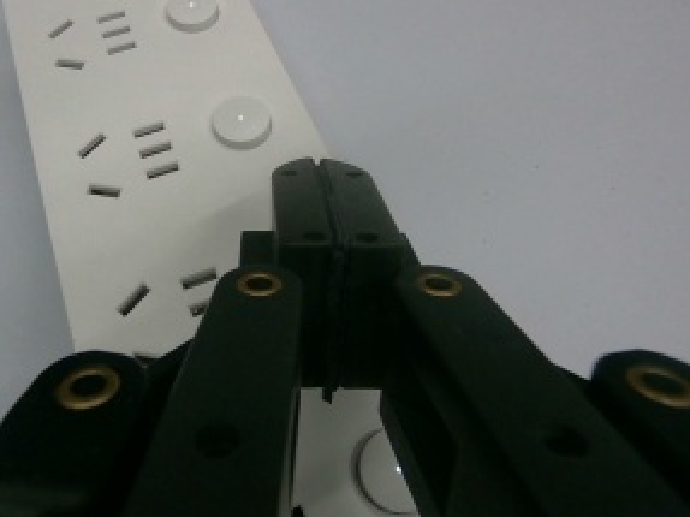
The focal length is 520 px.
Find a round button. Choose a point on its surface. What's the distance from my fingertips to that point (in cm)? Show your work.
Where the fingertips would meet: at (325, 238), depth ~ 11.2 cm
Round button: at (191, 8), depth ~ 14.7 cm
Forward = object depth - fingertip depth = 14.7 - 11.2 = 3.5 cm
Right of the fingertips ~ -3.5 cm
Down from the fingertips ~ -6.4 cm
Distance = sqrt(forward**2 + right**2 + down**2) = sqrt(3.5**2 + (-3.5)**2 + (-6.4)**2) = 8.1 cm
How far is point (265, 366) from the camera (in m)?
0.06
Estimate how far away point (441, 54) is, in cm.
18.4
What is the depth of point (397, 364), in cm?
7.8
